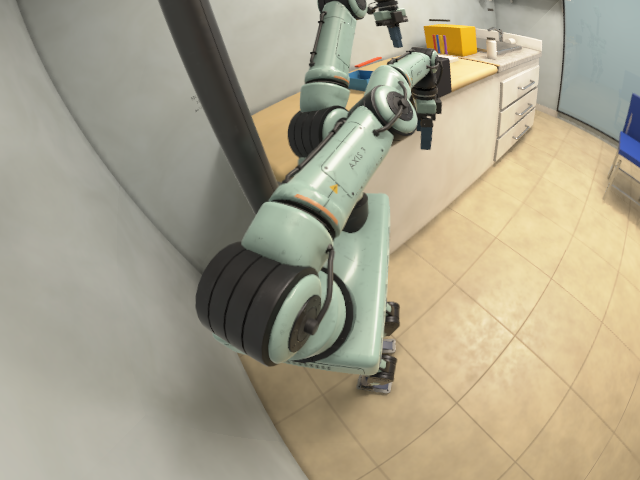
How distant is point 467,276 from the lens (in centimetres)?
127.1

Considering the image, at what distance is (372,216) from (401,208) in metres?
0.856

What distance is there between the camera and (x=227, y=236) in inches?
66.88

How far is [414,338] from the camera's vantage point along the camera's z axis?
3.791ft

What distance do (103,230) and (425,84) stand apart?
1152 millimetres

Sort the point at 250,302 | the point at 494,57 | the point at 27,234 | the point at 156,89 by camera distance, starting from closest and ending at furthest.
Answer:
the point at 250,302, the point at 27,234, the point at 156,89, the point at 494,57

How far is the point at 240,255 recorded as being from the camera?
23.5cm

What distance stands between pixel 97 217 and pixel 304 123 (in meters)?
0.896

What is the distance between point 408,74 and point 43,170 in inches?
41.52

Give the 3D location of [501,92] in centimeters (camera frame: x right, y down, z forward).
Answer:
(125.0, -101.6, 126.7)

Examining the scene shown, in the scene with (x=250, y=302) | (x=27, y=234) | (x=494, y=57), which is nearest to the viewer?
(x=250, y=302)

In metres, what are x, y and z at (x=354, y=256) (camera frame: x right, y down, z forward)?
(0.062, 0.030, 0.460)

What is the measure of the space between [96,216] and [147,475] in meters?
0.887

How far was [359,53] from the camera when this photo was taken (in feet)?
4.695

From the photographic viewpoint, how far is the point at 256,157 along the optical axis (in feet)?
1.027

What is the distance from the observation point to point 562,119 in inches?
75.70

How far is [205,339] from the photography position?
3.593 ft

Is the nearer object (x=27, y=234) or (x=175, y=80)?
(x=27, y=234)

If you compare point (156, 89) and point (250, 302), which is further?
point (156, 89)

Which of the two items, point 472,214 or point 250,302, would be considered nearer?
point 250,302

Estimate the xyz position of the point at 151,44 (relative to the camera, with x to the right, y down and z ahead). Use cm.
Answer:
(-82.2, -95.4, 81.2)

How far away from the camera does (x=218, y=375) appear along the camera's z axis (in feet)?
3.130

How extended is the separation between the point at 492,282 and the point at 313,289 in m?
1.368
